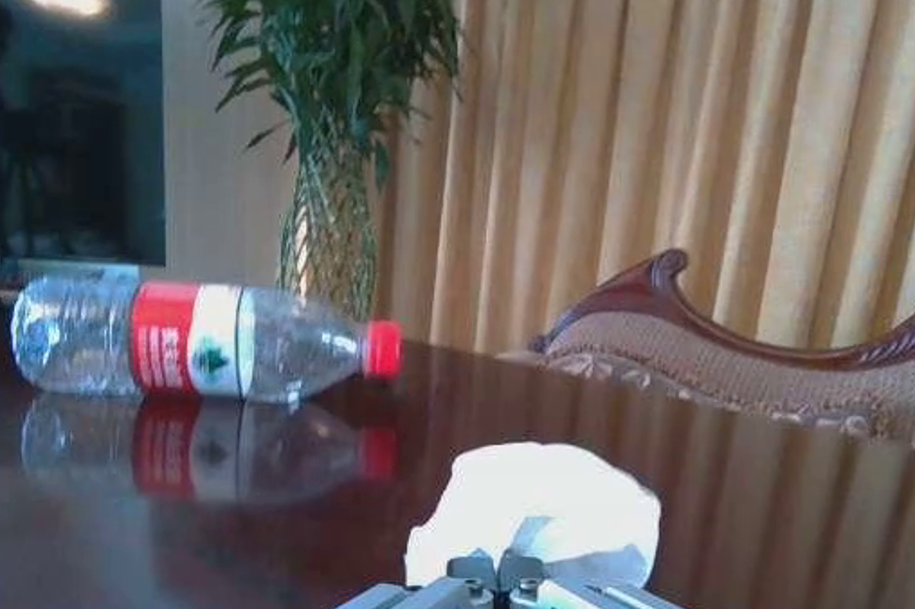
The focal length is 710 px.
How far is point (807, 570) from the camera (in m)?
0.25
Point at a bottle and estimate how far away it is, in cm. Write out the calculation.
Location: (98, 337)
Edge pixels: (11, 331), (398, 349)
Size in pixels = √((398 - 11)² + (349 - 331)²) = 387 px
Physical size ≈ 20.7 cm
Depth = focal length × physical size / size in pixels = 710 × 20.7 / 387 = 38.0 cm
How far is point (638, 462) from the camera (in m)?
0.35
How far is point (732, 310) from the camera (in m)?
2.09
